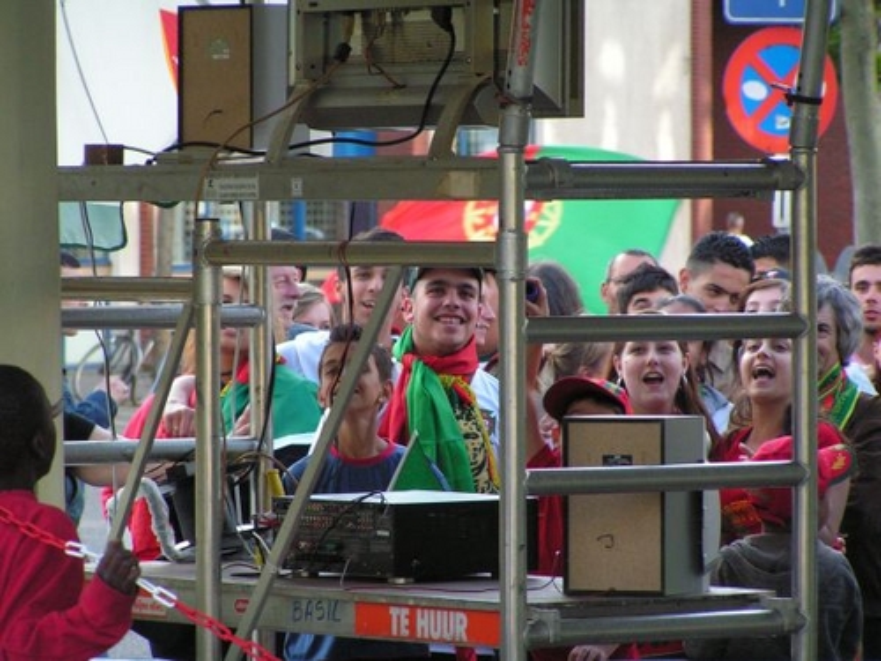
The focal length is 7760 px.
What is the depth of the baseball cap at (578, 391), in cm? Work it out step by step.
Edges: (542, 402), (625, 392)
True span ≈ 17.0 cm
Span in the image = sqrt((625 - 542)^2 + (402 - 392)^2) = 84 px
Depth = focal length * true span / span in the image = 7760 * 17.0 / 84 = 1570.5 cm
